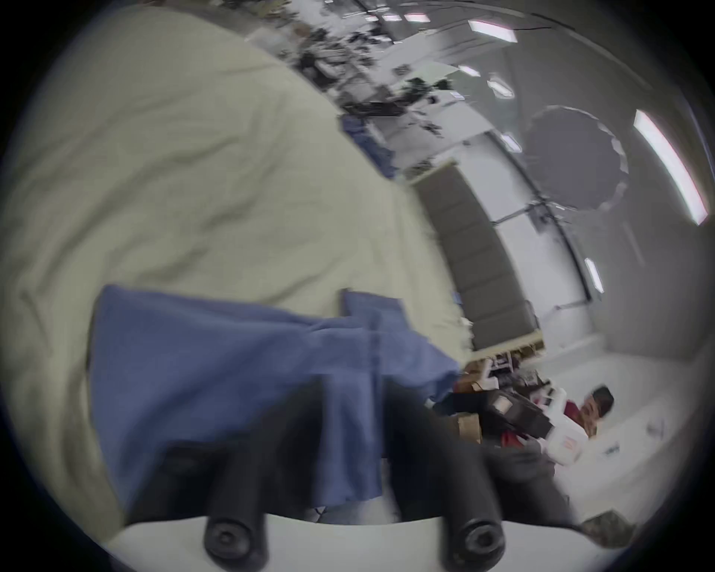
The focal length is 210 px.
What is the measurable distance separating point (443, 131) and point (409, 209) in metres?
2.701

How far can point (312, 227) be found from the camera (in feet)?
0.841

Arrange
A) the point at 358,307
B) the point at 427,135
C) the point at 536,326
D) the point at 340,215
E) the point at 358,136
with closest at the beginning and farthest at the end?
the point at 358,307
the point at 340,215
the point at 358,136
the point at 536,326
the point at 427,135

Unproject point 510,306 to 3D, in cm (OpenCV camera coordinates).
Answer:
(76.8, 9.8, 88.1)

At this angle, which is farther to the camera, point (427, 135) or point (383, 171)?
point (427, 135)

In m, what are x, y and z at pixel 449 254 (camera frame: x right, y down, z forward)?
(0.520, -0.187, 1.116)

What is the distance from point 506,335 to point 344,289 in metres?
1.005

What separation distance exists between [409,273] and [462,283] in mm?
709

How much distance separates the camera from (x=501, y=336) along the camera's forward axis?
0.888m

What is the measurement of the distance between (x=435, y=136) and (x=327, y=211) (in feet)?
10.625

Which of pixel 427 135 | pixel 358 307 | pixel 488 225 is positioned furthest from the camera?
pixel 427 135

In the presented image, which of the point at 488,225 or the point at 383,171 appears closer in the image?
the point at 383,171

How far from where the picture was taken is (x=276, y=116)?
0.953 feet

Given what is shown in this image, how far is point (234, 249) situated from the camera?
0.156 metres

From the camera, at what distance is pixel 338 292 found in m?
0.249

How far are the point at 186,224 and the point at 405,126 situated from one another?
397.1 cm

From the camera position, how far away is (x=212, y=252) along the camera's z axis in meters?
0.138

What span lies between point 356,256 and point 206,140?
0.257 m

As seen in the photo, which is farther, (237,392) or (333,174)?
(333,174)

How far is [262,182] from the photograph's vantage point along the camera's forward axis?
210 mm

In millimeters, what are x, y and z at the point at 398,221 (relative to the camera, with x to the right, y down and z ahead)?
(123, -200, 611)

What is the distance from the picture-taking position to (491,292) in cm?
95.1

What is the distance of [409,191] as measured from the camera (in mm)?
1074
